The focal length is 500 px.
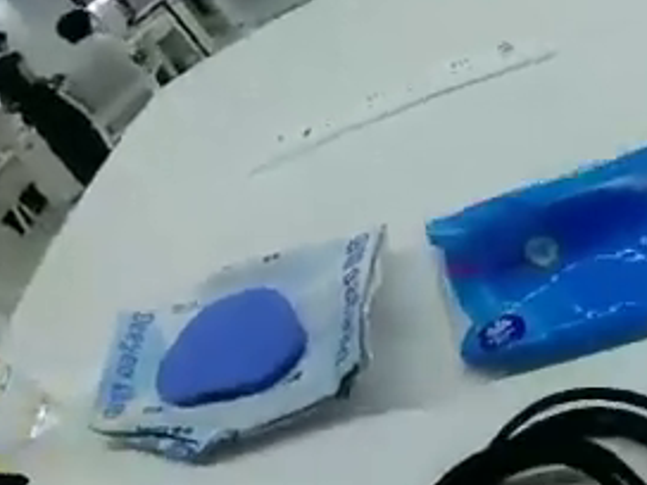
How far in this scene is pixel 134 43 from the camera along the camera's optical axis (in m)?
3.048

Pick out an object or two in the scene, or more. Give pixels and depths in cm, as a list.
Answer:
- pale blue packet (239,345): 28.2 cm
- blue packs (579,246): 19.5 cm

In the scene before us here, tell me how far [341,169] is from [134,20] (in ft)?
11.660

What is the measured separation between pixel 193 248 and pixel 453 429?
0.975 ft

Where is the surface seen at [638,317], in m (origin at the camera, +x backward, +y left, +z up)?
(-0.171, -0.126, -0.026)

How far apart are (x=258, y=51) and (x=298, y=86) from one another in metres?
0.299

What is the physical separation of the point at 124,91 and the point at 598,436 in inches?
120.84

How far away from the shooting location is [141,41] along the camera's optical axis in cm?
318.8

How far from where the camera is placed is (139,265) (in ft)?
1.551

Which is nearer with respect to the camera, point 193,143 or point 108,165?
point 193,143

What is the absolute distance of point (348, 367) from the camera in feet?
0.720

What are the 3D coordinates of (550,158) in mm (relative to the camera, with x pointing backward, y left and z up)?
(-273, -133, 53)

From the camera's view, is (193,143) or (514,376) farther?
(193,143)

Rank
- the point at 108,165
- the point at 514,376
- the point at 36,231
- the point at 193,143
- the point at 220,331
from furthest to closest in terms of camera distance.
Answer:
1. the point at 36,231
2. the point at 108,165
3. the point at 193,143
4. the point at 220,331
5. the point at 514,376

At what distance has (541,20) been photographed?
1.313ft

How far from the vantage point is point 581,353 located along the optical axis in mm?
182

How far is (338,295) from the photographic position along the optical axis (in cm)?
26.1

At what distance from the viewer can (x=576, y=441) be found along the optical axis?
14.8cm
